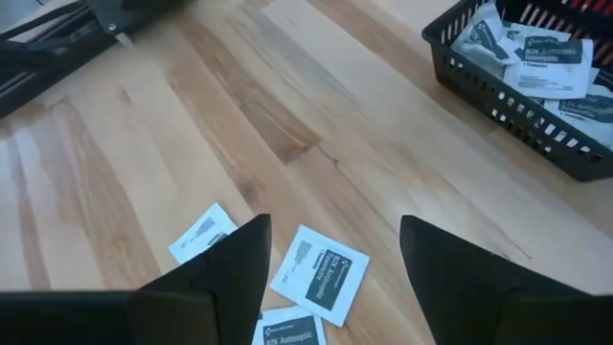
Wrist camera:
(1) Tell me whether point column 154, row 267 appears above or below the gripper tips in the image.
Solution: below
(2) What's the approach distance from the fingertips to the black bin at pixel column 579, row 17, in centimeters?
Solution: about 15.6 centimeters
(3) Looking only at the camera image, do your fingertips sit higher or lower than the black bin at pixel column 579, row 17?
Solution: lower
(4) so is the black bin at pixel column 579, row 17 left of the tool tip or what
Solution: no
